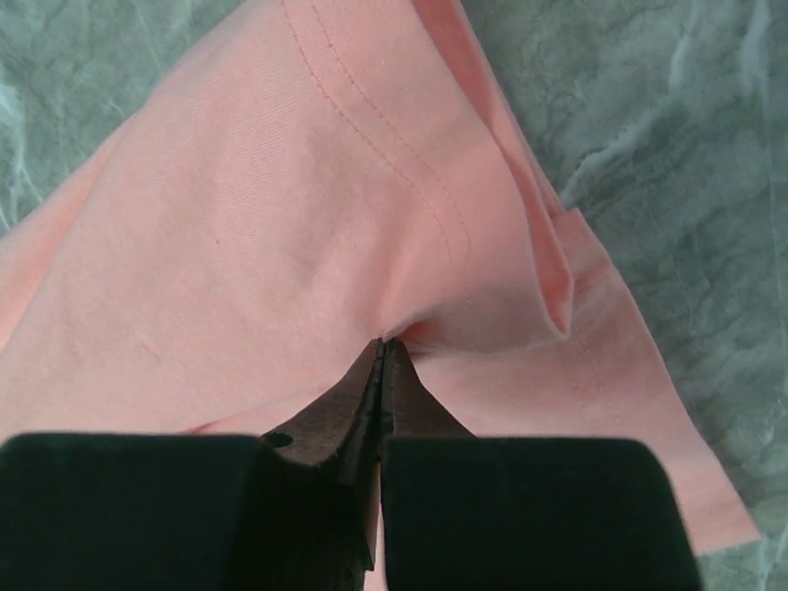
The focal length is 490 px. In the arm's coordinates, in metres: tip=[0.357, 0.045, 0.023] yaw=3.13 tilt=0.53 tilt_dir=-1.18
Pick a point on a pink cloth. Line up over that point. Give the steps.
Pink cloth: pixel (326, 185)
Going straight down, the gripper lands at: (388, 348)
Gap right in the picture ≈ -0.017 m
Gap up in the picture ≈ 0.051 m
Picture right, in the arm's axes = (cos(yaw), sin(yaw)) = (cos(3.13), sin(3.13)) = (-1.000, 0.012)
Picture up, in the arm's axes = (-sin(yaw), cos(yaw)) = (-0.012, -1.000)
Move = gap right * picture right + gap up * picture up = -0.017 * (-1.000, 0.012) + 0.051 * (-0.012, -1.000) = (0.016, -0.051) m
New position = tip + move = (0.357, 0.045) + (0.016, -0.051) = (0.373, -0.006) m
Length of the move = sqrt(0.016^2 + (-0.051)^2) = 0.053 m
Lined up to begin with (within 0.02 m)? 0.053 >= 0.02, so no
